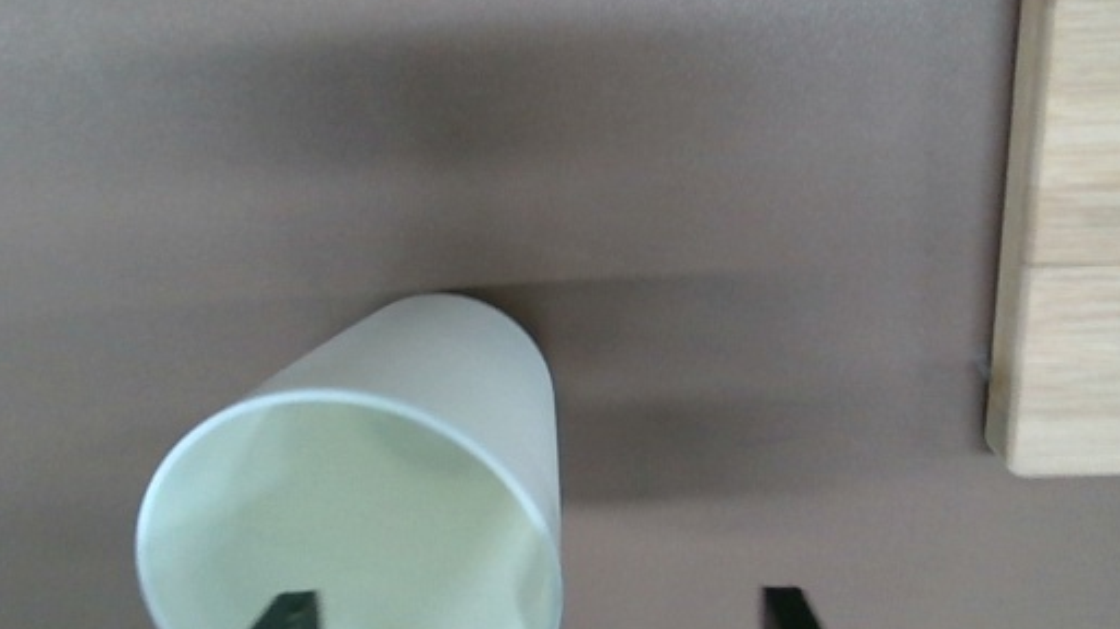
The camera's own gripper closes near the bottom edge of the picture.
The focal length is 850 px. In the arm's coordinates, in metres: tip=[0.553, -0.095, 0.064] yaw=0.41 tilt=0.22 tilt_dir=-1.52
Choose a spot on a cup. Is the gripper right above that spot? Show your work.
Cup: at (380, 479)
Going straight down, the gripper lands at: (540, 610)
Gap right in the image ≈ -0.047 m
Gap up in the image ≈ -0.001 m
Image right, in the arm's axes = (cos(yaw), sin(yaw)) = (cos(0.41), sin(0.41)) = (0.917, 0.399)
Image up, in the arm's axes = (-sin(yaw), cos(yaw)) = (-0.399, 0.917)
Move = gap right · image right + gap up · image up = -0.047 · (0.917, 0.399) + (-0.001) · (-0.399, 0.917) = (-0.043, -0.020) m
Goal = tip + move = (0.553, -0.095) + (-0.043, -0.020) = (0.510, -0.115) m
Distance to move = √((-0.043)² + (-0.020)²) = 0.047 m
Lined up (within 0.02 m)? 0.047 ≥ 0.02, so no
